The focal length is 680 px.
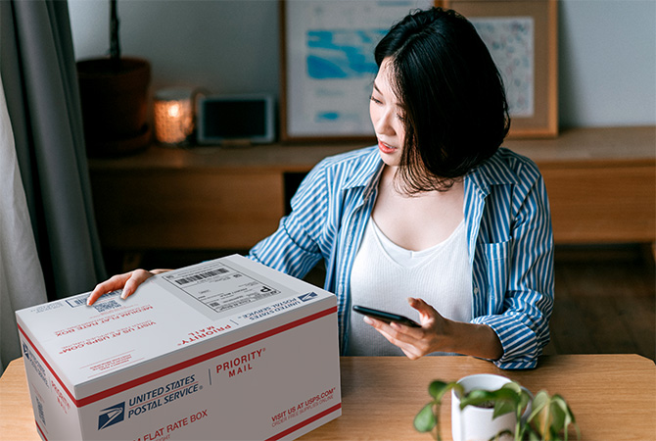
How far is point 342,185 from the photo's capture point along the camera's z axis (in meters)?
1.38

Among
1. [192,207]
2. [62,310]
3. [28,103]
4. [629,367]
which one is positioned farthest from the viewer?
[192,207]

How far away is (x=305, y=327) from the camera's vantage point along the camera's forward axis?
0.92 metres

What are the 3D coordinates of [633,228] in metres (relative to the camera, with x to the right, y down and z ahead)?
(1.17, 0.03, 2.60)

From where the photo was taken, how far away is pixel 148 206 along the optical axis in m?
2.54

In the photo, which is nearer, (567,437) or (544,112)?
(567,437)

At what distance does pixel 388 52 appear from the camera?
3.99ft

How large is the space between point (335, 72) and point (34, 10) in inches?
49.8

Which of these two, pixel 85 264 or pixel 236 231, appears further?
pixel 236 231

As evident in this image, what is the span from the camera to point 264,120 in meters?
2.78

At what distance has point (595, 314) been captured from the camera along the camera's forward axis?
2676 mm

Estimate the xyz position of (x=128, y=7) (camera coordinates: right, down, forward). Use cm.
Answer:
(-80, -86, 273)

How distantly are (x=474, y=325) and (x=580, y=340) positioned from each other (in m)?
1.53

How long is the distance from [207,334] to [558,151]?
2081 mm

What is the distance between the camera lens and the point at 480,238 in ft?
4.25

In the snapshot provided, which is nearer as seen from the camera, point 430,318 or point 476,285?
point 430,318

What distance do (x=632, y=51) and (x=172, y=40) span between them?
1.90 m

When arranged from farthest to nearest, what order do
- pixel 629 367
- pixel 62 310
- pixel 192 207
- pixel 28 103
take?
pixel 192 207, pixel 28 103, pixel 629 367, pixel 62 310

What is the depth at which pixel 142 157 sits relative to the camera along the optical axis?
2.60 meters

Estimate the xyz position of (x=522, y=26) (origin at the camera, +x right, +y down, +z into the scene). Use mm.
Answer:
(785, -781, 2742)

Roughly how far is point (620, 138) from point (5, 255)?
227cm

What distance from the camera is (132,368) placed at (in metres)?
0.77

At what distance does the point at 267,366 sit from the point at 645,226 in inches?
84.4
